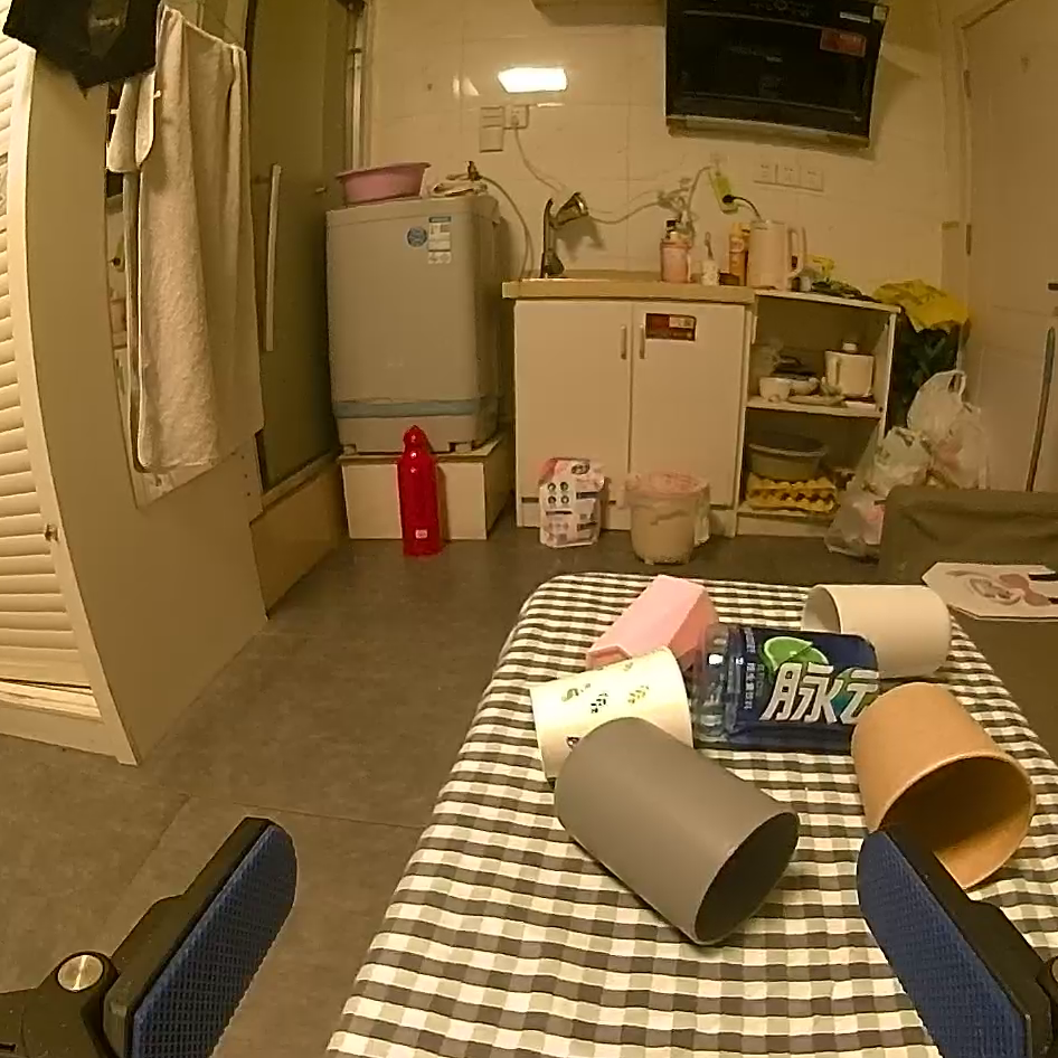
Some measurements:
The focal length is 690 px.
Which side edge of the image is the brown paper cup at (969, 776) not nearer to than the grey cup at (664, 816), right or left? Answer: Left.
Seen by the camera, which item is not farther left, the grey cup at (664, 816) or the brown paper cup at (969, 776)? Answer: The brown paper cup.
